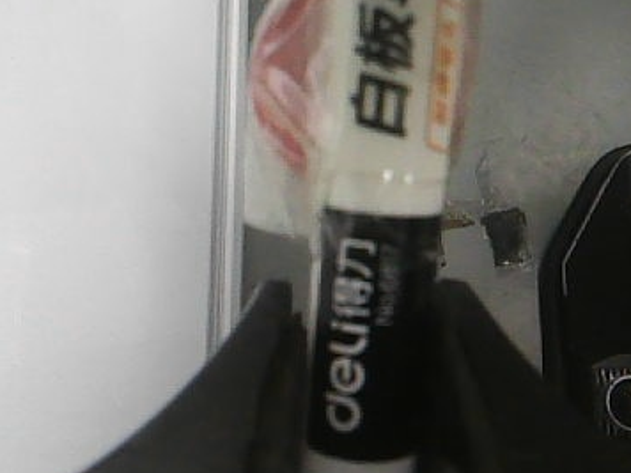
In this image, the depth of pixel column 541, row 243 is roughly 105.0 cm.
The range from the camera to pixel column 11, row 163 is 31.9 cm.
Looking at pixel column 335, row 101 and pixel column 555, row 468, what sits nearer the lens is pixel column 555, row 468.
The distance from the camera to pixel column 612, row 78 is 107.2 cm.
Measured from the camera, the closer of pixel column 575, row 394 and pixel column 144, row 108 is pixel column 144, row 108.
